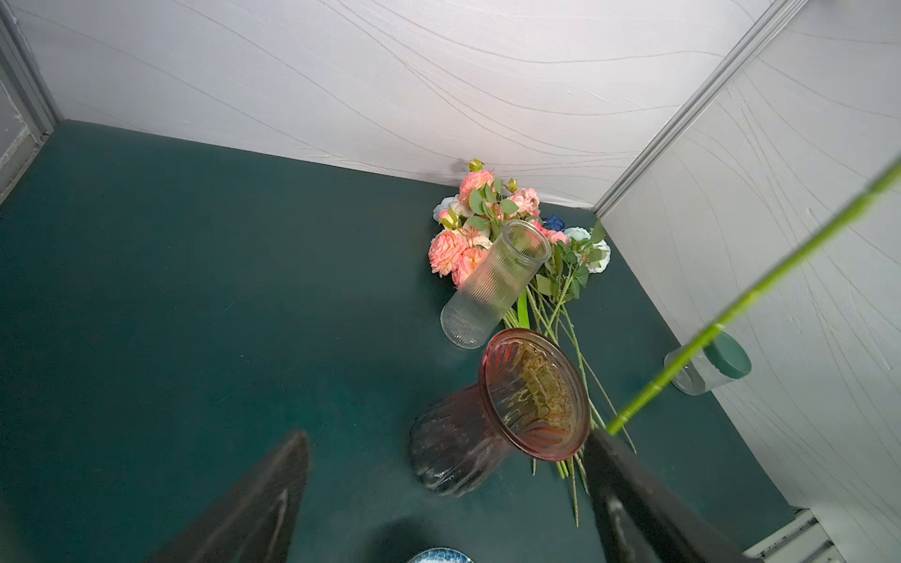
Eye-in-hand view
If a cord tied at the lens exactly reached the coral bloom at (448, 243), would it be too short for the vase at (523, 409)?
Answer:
no
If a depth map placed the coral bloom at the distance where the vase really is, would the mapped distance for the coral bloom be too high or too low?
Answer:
too low
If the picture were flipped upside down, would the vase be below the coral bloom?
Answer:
no
